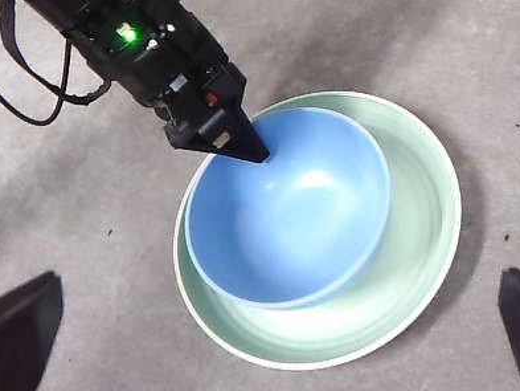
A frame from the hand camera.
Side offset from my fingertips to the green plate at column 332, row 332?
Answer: 1.3 inches to the right
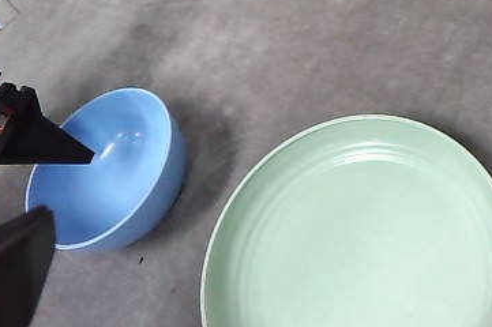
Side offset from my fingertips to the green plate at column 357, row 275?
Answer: 1.9 inches to the right
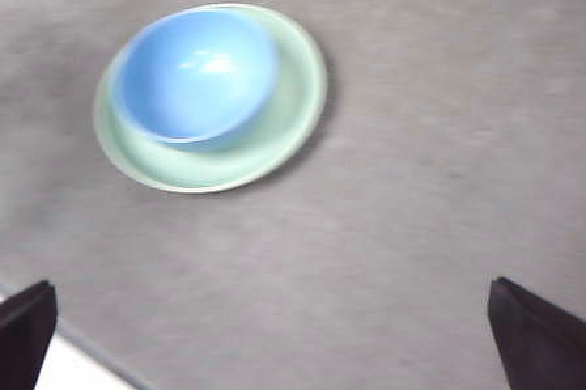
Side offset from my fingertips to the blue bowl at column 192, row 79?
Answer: 2.8 inches to the left
